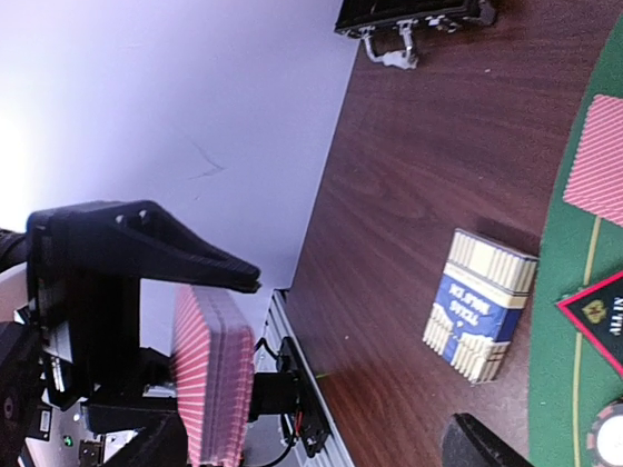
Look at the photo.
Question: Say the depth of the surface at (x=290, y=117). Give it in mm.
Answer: It's roughly 556 mm from the lens.

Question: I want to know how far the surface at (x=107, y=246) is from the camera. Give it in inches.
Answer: Approximately 5.3 in.

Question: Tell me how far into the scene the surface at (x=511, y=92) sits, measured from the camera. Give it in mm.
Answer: 241 mm.

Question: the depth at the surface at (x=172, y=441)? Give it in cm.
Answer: About 8.2 cm.

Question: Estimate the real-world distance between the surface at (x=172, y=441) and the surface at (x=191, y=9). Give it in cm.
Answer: approx 54.4 cm

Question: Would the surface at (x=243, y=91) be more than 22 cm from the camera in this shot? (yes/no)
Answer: yes

